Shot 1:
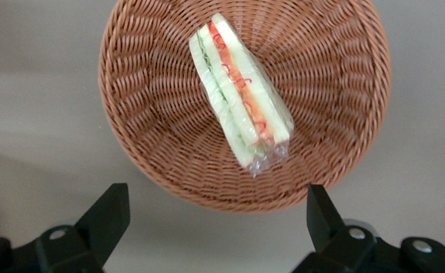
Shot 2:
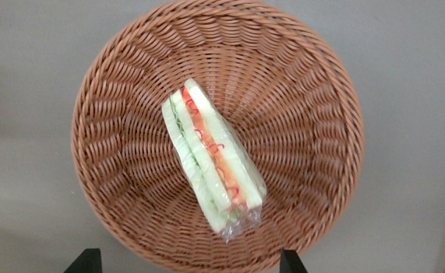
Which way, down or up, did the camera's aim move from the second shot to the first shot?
Down
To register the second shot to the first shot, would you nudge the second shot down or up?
Up
